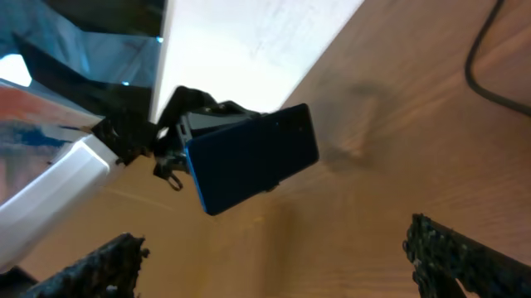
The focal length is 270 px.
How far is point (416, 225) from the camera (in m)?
0.089
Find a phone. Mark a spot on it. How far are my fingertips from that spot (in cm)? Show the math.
Where the fingertips would meet: at (262, 246), depth ≈ 9.5 cm
Phone: at (247, 156), depth ≈ 26.8 cm
Forward = object depth − fingertip depth = 26.8 − 9.5 = 17.3 cm
Right of the fingertips ≈ -1.5 cm
Down from the fingertips ≈ -2.7 cm
Straight-line distance = √(forward² + right² + down²) = √(17.3² + (-1.5)² + (-2.7)²) = 17.6 cm
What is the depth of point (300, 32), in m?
0.588
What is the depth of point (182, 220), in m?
1.013
